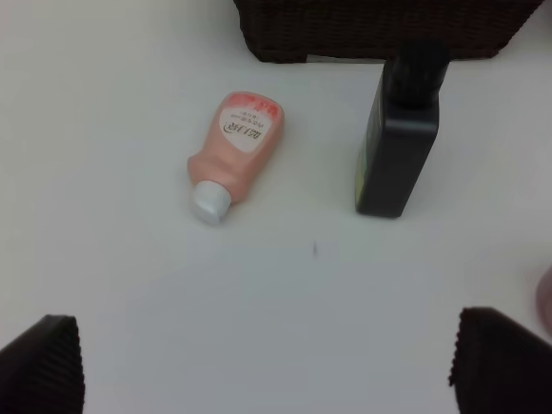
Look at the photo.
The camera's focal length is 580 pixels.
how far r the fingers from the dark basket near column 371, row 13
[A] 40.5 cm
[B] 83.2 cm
[A] 40.5 cm
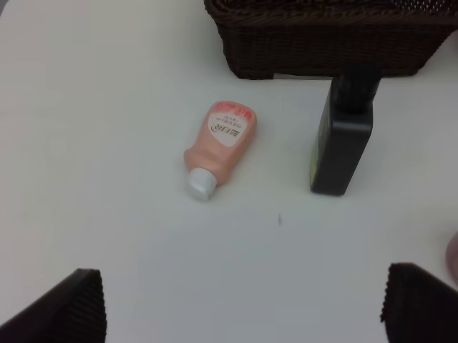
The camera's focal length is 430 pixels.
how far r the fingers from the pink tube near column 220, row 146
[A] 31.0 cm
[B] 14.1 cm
[A] 31.0 cm
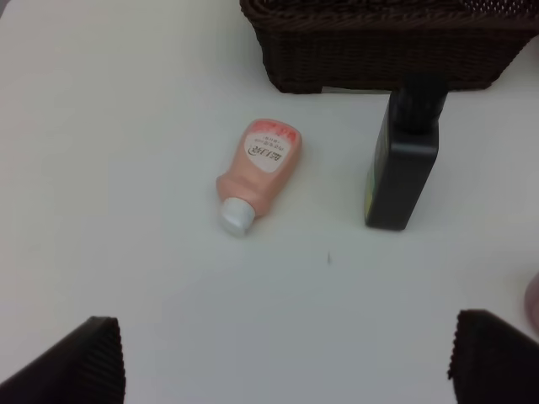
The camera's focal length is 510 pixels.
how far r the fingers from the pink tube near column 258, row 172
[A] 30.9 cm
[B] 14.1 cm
[A] 30.9 cm
